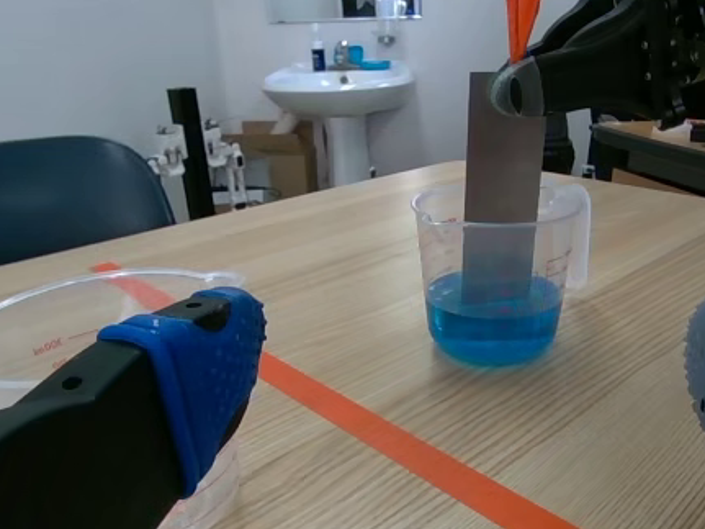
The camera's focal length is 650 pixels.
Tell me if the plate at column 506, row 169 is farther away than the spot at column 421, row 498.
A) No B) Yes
B
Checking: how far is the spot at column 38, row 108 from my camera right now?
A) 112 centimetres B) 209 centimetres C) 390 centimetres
B
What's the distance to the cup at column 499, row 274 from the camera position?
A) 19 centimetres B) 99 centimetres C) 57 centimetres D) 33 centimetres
D
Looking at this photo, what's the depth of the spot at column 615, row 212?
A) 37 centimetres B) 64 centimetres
B
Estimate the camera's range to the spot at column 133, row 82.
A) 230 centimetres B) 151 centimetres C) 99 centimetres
A
